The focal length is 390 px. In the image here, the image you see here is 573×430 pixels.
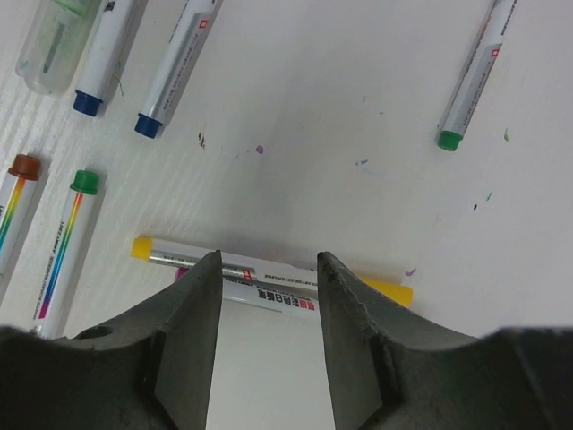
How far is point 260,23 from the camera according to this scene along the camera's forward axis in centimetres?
16.5

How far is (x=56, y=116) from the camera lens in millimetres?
150

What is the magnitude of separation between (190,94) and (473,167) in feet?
0.498

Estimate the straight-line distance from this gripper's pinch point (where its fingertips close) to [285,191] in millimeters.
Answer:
45

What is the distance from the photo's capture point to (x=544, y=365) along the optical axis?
0.033 m

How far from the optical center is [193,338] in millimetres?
89

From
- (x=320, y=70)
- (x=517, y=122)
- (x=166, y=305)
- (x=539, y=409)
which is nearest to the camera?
(x=539, y=409)

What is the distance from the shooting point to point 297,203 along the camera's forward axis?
7.36 inches

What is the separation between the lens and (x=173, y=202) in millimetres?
170

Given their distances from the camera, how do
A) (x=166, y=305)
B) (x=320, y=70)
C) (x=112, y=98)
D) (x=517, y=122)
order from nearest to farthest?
(x=166, y=305) < (x=112, y=98) < (x=320, y=70) < (x=517, y=122)

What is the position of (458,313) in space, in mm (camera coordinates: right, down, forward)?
(101, 58, 229)

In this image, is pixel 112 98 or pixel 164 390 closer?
pixel 164 390

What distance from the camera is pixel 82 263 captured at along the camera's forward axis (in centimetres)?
16.4

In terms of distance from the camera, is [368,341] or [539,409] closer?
[539,409]

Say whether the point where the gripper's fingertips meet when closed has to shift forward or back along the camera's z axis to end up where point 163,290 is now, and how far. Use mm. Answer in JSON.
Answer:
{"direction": "back", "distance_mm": 48}

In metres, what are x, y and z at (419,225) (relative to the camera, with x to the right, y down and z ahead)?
(0.071, 0.006, 0.209)

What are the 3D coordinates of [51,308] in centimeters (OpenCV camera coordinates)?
(-9.8, 3.9, 15.6)

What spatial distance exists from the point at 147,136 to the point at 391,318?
4.68 inches

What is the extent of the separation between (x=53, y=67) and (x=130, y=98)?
3.0 cm

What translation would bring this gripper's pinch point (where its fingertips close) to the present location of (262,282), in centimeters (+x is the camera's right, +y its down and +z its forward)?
(-0.4, 1.5, 3.4)

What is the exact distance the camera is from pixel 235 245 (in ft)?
0.598

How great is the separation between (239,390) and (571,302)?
219mm

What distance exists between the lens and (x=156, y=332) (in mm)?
72

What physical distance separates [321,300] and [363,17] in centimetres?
13.0

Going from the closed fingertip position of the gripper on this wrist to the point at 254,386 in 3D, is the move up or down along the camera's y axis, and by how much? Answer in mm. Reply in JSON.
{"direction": "down", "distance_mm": 72}

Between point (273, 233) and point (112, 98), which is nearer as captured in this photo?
point (112, 98)
